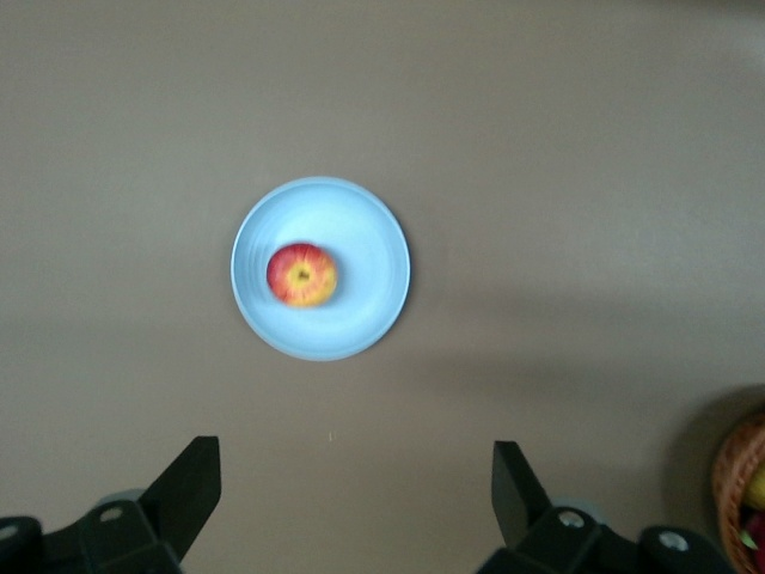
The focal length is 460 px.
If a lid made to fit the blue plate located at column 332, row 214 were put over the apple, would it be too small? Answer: No.
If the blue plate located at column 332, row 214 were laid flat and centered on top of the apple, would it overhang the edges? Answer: Yes.
